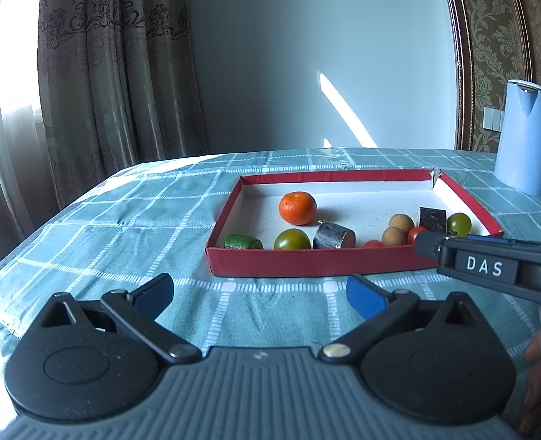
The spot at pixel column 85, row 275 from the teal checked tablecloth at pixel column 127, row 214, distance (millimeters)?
Approx. 155 millimeters

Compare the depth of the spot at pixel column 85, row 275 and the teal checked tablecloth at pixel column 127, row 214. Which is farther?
The teal checked tablecloth at pixel column 127, row 214

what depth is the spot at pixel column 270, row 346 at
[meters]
Approx. 0.17 meters

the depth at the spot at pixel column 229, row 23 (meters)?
Approx. 0.99 meters

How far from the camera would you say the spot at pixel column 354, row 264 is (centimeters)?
Approx. 22 centimeters

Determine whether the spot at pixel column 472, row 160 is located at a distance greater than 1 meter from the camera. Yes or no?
No

